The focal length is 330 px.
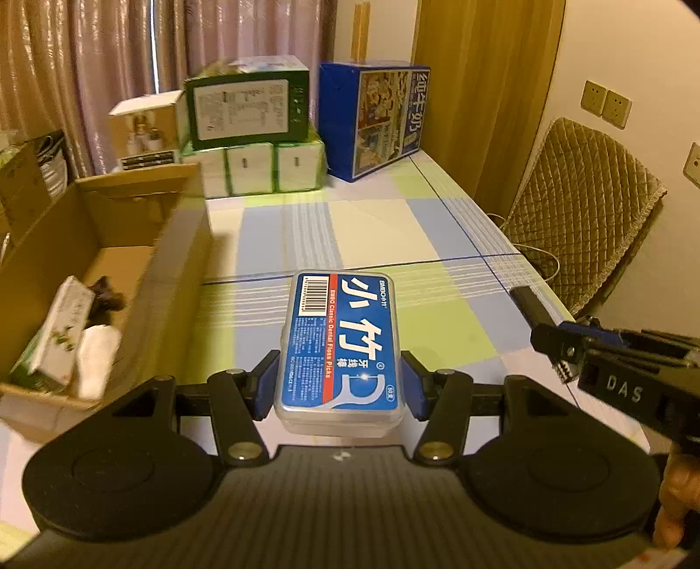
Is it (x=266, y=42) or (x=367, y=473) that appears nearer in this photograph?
(x=367, y=473)

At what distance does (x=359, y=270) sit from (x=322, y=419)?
33.7 centimetres

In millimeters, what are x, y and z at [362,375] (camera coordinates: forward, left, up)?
(128, -8, -40)

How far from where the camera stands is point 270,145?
51.3 centimetres

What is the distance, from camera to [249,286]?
40.8 centimetres

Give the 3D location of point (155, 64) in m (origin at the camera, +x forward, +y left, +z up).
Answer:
(1.052, 0.834, 0.955)

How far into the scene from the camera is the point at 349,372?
0.423ft

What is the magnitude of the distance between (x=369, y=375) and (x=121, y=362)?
164mm

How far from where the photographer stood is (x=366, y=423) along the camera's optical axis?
4.70 inches

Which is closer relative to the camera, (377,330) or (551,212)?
(377,330)

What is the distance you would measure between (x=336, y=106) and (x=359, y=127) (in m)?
0.059

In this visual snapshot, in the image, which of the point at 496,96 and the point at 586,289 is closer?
the point at 586,289

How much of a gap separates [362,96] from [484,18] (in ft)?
1.622

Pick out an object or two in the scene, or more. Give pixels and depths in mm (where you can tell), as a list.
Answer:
- green carton [245, 105]: 459 mm
- smaller pale box [145, 127]: 455 mm
- green-and-white packet [53, 333]
- wrapped tissue pack [263, 169]: 541 mm
- checked tablecloth [372, 228]: 518 mm
- open cardboard box [171, 263]: 282 mm

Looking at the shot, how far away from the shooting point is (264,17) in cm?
106.9

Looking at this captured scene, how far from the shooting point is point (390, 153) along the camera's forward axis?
68.1cm

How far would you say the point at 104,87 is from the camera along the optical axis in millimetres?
1039

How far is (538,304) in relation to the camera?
0.199m
